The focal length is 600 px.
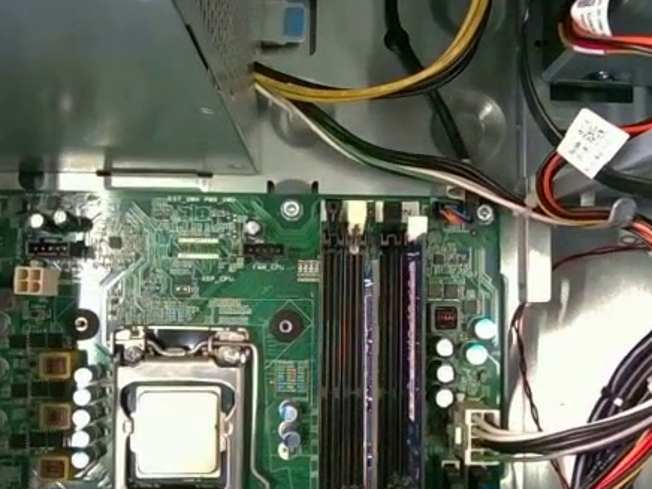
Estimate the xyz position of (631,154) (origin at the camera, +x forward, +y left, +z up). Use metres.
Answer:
(0.152, -0.079, 0.023)

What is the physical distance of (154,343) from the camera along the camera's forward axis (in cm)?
21.5

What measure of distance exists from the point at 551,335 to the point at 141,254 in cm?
16.3

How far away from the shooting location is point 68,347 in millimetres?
217

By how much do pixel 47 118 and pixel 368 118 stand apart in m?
0.12

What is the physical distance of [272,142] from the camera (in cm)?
23.8

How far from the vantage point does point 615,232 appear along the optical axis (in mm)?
239

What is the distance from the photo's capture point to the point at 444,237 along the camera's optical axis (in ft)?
0.73

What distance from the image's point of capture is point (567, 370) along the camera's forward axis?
0.23m

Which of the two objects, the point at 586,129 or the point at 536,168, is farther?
the point at 536,168

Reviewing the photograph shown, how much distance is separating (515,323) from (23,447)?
0.19 metres

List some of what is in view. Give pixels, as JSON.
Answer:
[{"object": "cables", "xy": [640, 408]}]

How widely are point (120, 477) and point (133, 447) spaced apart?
0.01 metres

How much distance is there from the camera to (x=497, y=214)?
8.86 inches

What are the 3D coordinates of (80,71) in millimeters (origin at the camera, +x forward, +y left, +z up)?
(133, 54, 38)

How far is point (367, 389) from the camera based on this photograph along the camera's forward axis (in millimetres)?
206
